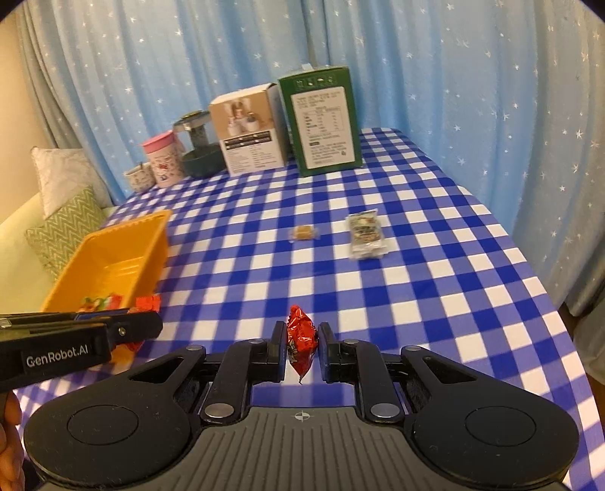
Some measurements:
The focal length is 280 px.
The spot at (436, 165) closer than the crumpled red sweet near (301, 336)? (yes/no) no
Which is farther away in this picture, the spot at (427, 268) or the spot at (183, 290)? spot at (183, 290)
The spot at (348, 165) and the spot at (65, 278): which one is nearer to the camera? spot at (65, 278)
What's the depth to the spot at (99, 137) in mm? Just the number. 1006
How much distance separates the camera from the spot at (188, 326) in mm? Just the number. 317
